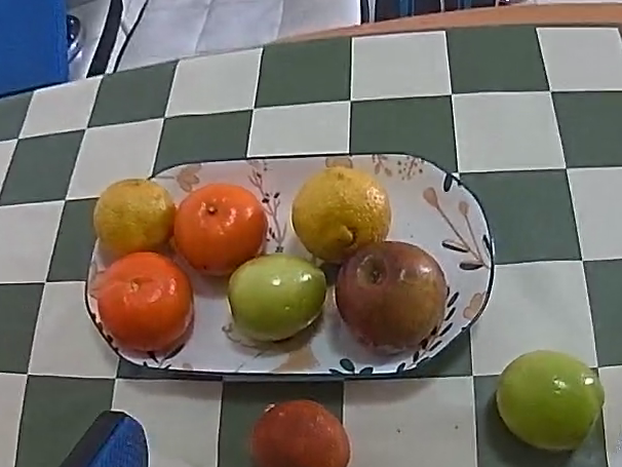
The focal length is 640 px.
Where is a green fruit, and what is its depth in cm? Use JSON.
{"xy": [550, 396], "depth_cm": 32.2}
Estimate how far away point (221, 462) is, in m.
0.36
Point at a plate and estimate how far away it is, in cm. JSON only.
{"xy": [436, 210], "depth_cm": 41.6}
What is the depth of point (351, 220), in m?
0.37
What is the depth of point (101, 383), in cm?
39.4
